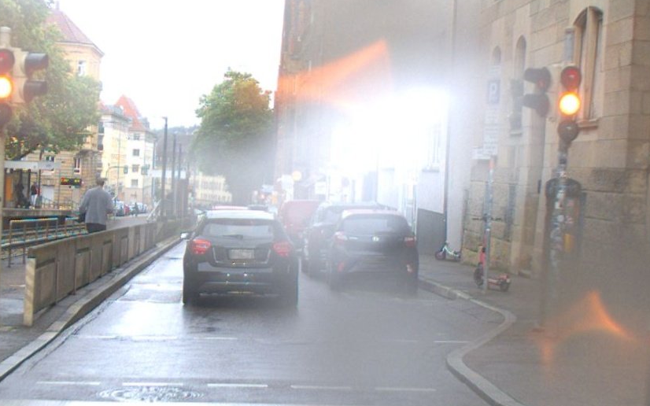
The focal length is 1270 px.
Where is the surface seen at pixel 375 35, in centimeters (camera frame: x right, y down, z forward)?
(225, -713, 5691)

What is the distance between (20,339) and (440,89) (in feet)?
92.8

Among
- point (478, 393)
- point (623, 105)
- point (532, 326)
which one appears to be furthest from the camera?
point (623, 105)

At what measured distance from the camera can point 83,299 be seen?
54.1 ft

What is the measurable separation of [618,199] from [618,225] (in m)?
0.43

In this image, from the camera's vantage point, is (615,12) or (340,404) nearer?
(340,404)

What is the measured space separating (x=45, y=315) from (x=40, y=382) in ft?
17.1

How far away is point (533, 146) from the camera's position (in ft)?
91.2

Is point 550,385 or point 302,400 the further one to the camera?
point 550,385

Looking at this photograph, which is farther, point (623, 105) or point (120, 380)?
point (623, 105)

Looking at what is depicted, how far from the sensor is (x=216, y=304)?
18.5 metres

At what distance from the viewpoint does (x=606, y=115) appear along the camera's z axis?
2243 centimetres

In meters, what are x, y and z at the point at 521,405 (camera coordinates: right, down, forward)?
(1.38, 1.36, 9.05)

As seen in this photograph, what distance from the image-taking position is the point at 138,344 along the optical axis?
12.6 meters

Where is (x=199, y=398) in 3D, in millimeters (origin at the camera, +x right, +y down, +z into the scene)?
(-893, 1324, 9012)

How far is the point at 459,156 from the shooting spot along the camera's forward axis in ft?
121

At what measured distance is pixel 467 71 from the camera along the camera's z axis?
121 feet

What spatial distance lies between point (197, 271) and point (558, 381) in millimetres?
9295

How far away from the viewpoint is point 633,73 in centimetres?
2113

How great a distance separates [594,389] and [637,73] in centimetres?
1272

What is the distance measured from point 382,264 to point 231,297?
4575mm

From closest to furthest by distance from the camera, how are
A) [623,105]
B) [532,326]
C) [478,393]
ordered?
[478,393], [532,326], [623,105]

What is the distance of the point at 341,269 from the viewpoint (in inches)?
941
